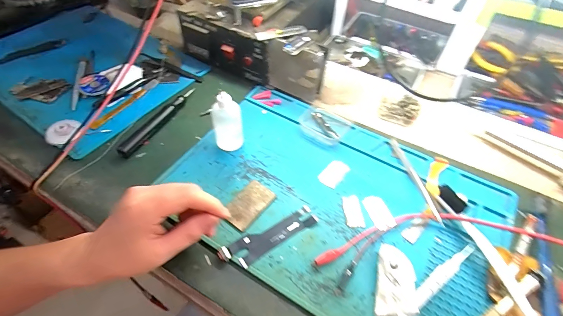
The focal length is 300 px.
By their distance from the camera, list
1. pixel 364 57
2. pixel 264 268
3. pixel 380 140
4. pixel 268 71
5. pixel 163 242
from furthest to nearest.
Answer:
pixel 364 57 > pixel 268 71 > pixel 380 140 > pixel 264 268 > pixel 163 242

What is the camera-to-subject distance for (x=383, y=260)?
0.302m

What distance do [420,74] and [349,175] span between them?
0.249 meters

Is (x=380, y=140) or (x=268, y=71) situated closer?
(x=380, y=140)

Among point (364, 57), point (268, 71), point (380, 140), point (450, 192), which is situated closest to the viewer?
point (450, 192)

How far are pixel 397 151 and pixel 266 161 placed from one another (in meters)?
0.176

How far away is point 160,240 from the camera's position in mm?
269

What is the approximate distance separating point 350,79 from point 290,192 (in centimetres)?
22.3

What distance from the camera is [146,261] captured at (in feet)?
0.892

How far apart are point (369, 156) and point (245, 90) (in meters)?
0.218

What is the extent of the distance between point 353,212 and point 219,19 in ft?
1.075

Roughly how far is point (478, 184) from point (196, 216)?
336 mm

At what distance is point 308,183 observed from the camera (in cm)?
37.2

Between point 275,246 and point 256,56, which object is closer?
point 275,246

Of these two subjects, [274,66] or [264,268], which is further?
[274,66]

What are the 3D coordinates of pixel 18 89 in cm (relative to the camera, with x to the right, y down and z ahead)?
(-38.8, -10.1, 44.6)

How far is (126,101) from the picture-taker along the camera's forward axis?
45.1 centimetres

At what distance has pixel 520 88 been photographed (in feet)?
1.521

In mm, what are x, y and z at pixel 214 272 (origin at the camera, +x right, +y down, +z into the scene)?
(-67, 115, 304)

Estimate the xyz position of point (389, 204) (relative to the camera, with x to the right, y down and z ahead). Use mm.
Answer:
(127, 54, 354)

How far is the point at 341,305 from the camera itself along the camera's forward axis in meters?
0.287

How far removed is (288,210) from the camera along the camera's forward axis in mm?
347

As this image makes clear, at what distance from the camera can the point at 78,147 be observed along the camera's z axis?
387mm
